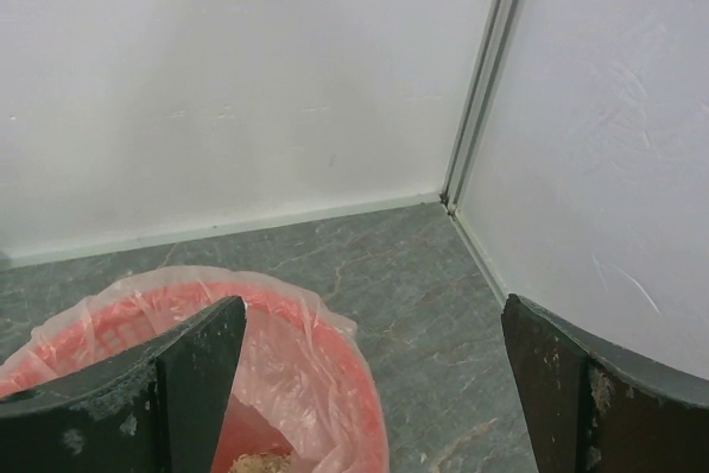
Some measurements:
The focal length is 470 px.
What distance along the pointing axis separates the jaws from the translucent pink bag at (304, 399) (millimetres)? 63 millimetres
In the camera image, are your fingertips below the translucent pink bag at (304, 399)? no
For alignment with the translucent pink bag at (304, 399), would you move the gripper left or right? left
